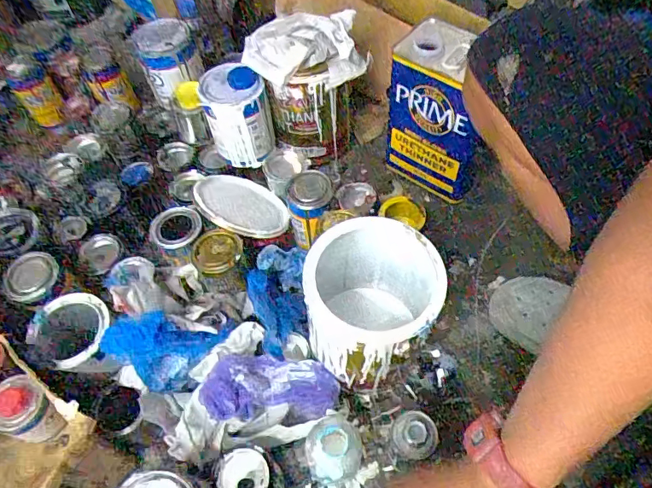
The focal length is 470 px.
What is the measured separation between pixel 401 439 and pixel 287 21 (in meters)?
0.641

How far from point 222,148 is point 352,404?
45.5cm

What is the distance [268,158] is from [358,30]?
0.827 ft

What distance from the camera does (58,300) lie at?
2.089 ft

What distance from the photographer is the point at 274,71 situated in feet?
2.365

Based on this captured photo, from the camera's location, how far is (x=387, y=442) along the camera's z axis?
25.47 inches

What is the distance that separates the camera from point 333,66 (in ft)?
2.383

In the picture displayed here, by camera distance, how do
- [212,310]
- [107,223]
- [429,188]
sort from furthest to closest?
[429,188] > [107,223] > [212,310]

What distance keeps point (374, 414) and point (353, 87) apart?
531 millimetres

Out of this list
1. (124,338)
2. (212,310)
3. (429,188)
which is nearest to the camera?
(124,338)

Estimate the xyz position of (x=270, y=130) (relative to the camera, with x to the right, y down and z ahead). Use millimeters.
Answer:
(-91, -188, 789)

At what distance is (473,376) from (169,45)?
27.96 inches

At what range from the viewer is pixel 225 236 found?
672 millimetres

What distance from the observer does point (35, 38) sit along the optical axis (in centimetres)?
88.9

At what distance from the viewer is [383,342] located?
0.511 metres

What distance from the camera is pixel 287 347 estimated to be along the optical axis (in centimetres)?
69.2

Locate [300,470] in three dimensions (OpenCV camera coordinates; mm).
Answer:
(-33, 299, 627)

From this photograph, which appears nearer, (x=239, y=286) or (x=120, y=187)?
(x=239, y=286)

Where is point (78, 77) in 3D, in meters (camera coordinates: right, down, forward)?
(-0.473, -0.318, 0.905)

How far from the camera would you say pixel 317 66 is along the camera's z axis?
72.3 cm

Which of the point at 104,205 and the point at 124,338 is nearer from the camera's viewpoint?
the point at 124,338

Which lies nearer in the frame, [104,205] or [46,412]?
[46,412]

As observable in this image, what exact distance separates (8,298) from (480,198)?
72.3 cm
